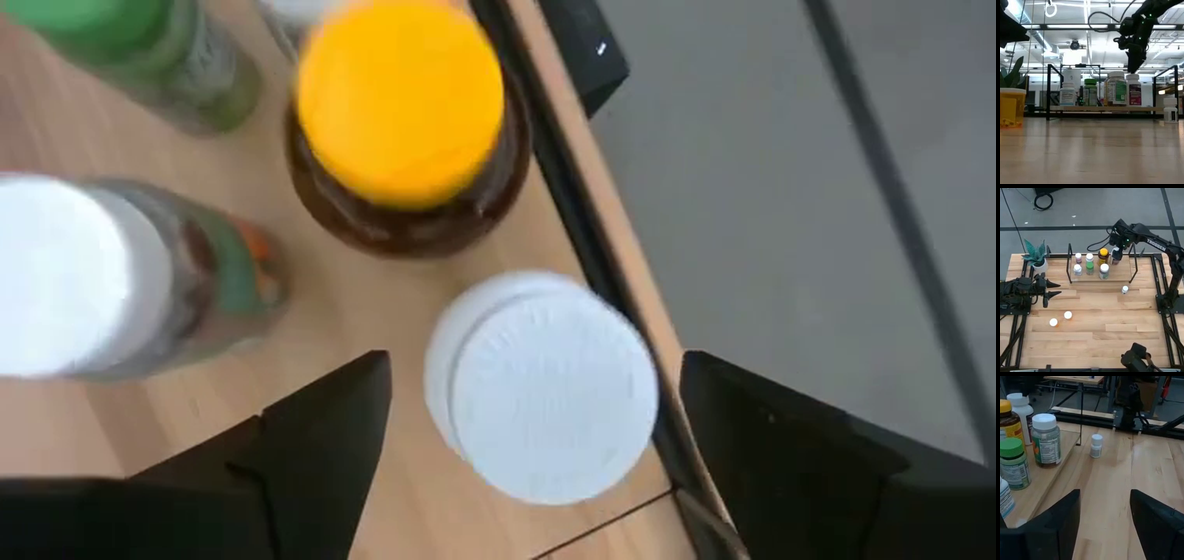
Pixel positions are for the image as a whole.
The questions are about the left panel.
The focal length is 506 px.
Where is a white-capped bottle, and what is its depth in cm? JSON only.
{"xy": [542, 388], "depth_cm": 12.1}
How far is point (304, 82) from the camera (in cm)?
11.2
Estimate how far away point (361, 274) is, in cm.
24.6
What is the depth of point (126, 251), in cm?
12.6
